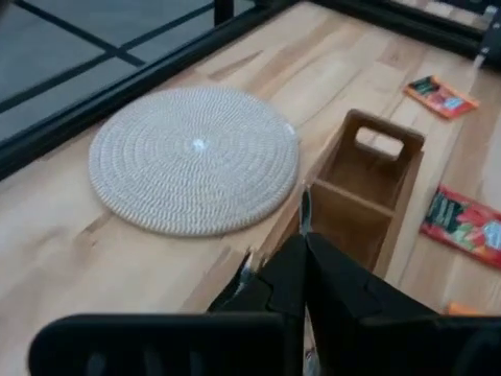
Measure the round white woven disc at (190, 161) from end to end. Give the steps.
Physical size ≈ 19.0 cm
Opposite edges: (89, 161), (297, 161)
Apparent size = 297 − 89 = 208 px
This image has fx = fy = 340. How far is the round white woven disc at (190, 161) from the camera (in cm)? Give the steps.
Distance from the camera = focal length × physical size ÷ apparent size = 340 × 19.0 ÷ 208 = 31.1 cm
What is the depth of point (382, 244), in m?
0.228
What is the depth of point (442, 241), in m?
0.290
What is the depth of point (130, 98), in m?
0.368
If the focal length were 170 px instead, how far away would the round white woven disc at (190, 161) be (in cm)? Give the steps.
Distance from the camera = focal length × physical size ÷ apparent size = 170 × 19.0 ÷ 208 = 15.5 cm
